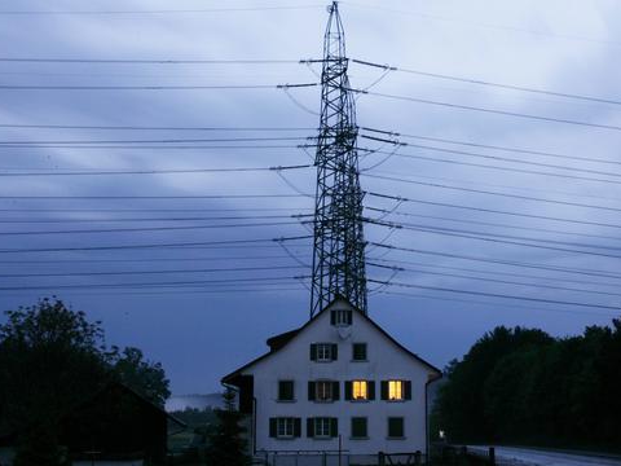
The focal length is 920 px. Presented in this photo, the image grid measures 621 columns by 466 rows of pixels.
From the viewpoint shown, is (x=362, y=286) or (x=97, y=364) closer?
(x=97, y=364)

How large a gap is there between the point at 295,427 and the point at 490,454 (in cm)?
1906

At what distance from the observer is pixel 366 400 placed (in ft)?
235

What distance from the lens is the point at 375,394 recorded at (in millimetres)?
72000

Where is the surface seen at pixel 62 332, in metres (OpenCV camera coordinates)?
(-14.71, 5.88, 55.11)

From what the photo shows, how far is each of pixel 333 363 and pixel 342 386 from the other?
195 centimetres

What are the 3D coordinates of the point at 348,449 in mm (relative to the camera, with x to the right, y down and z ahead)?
(2933, 16644, 70567)

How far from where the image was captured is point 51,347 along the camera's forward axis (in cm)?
5500

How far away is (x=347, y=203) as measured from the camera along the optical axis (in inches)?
2596

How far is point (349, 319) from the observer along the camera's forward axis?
71.8m

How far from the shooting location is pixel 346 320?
236 feet

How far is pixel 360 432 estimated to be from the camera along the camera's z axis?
7104cm

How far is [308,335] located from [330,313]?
277 centimetres

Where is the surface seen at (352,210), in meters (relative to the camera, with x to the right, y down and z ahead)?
(3.01, -1.62, 65.81)

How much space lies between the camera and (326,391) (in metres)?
72.1

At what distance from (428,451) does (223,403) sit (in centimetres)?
2999

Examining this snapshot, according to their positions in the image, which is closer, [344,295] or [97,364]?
[97,364]

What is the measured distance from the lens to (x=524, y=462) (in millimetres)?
62265

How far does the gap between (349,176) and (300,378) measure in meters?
16.9

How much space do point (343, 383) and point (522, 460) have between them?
14690 mm
